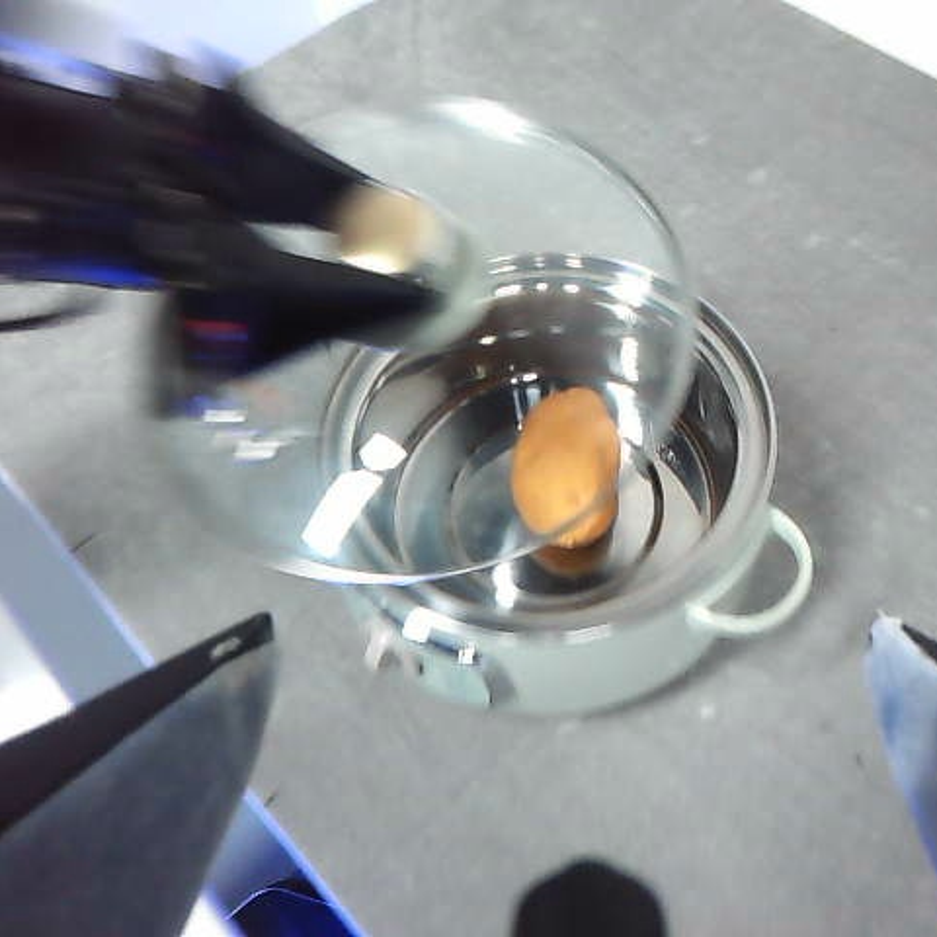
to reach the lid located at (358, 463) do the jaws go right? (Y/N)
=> N
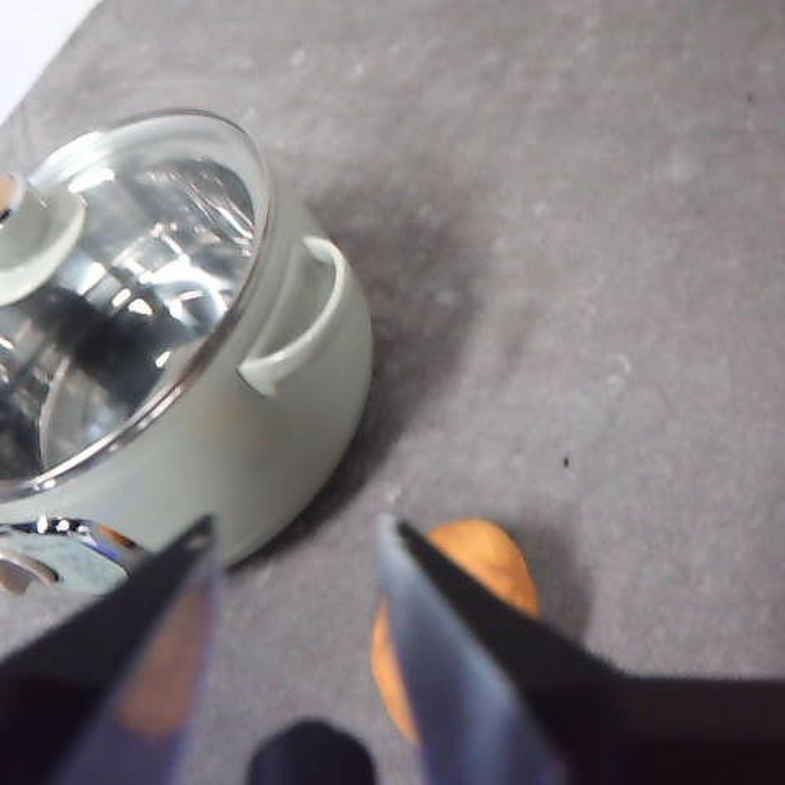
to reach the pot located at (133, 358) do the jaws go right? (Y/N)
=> N
